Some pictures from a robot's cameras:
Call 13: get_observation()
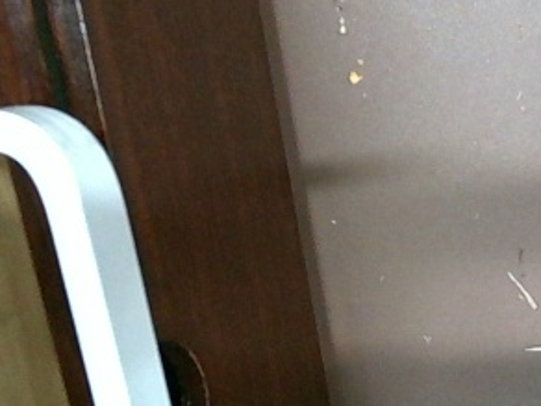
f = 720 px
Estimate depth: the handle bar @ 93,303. 13.0 cm
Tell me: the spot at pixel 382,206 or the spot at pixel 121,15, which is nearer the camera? The spot at pixel 121,15
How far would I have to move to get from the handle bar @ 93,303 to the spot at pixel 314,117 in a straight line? 15.9 cm
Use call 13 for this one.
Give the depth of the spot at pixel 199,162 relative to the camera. 21.2 cm
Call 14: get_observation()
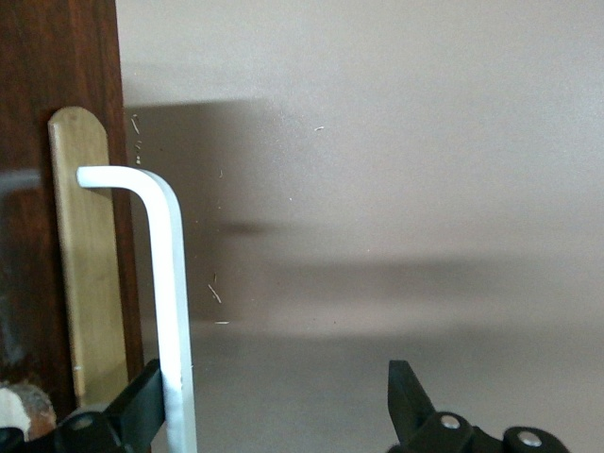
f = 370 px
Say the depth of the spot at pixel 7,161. 12.1 cm
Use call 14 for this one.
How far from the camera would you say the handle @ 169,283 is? 13.0 cm
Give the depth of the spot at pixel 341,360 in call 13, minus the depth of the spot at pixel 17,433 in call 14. 19.1 cm
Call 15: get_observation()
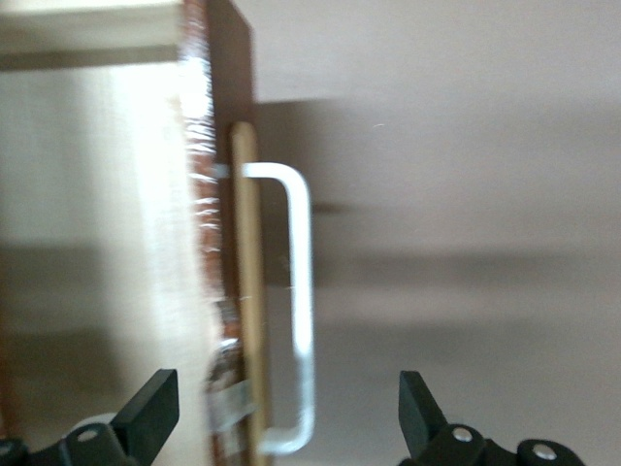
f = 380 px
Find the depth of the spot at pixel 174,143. 24.6 cm
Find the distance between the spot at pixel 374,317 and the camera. 35.4 cm
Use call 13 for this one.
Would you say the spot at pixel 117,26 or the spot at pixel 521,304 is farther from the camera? The spot at pixel 521,304
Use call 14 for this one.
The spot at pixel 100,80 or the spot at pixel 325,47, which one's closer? The spot at pixel 100,80
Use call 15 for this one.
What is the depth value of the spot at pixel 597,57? 28.4 cm
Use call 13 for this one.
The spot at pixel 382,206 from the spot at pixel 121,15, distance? 12.6 cm
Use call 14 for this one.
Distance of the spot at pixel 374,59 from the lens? 25.6 cm
